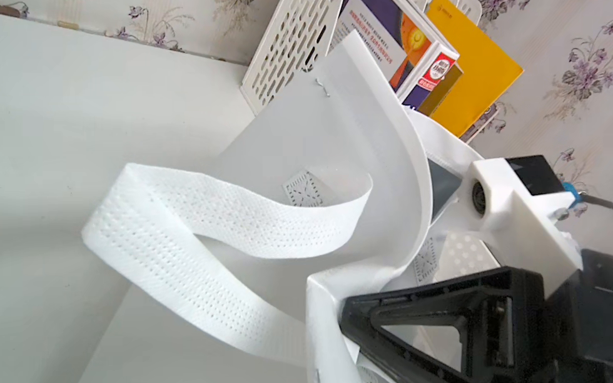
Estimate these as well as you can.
- excess range of the spot at (x=92, y=67) relative to the spot at (x=408, y=36): 3.1 inches
- measured depth of the spot at (x=360, y=122): 8.2 inches
- the spot at (x=481, y=330) depth value: 7.0 inches
- sensor-to-spot at (x=587, y=366) distance: 5.4 inches
